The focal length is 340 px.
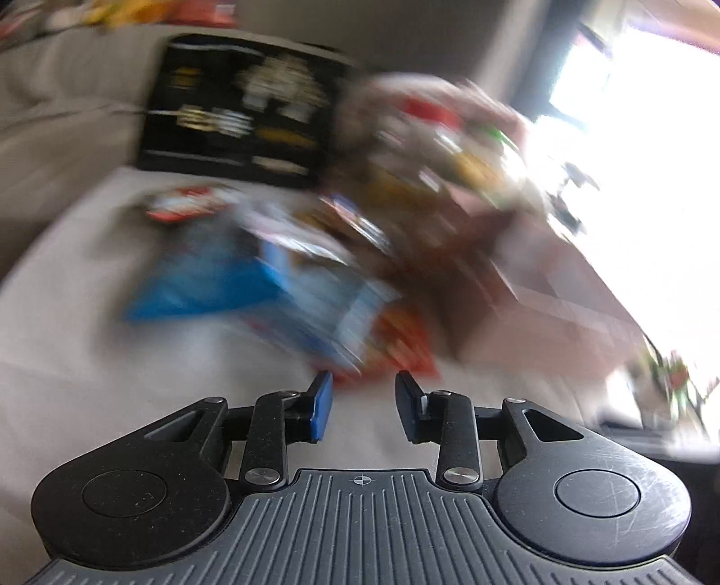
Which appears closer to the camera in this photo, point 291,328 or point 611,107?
point 291,328

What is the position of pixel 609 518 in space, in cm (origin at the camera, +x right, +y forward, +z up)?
(4.6, 3.9, -4.1)

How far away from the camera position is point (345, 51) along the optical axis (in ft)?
2.983

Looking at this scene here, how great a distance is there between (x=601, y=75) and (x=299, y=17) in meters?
2.475

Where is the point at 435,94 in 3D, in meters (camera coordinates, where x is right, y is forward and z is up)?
(0.113, 0.437, 0.309)

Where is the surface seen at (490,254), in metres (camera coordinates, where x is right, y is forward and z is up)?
(0.094, 0.231, 0.031)

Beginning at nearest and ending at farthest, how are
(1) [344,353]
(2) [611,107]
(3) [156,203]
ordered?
(1) [344,353]
(3) [156,203]
(2) [611,107]

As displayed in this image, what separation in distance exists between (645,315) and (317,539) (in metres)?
2.620

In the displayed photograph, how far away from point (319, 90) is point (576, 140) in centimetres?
280.6

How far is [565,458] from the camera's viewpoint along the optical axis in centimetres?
6.0

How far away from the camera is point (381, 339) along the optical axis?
205mm

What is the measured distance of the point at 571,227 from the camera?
1.906 metres

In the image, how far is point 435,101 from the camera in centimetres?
43.3

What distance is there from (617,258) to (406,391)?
2602 millimetres

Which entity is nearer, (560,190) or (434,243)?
(434,243)

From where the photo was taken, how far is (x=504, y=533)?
0.142 ft

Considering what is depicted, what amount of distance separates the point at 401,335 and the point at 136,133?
34.9 centimetres

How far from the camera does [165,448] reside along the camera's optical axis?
63mm

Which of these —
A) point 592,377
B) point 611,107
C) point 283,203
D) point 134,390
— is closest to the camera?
point 134,390

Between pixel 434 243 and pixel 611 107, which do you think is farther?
pixel 611 107

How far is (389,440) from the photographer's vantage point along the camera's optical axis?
17.2cm

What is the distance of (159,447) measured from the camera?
0.063 m

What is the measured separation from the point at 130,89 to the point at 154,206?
0.851 meters
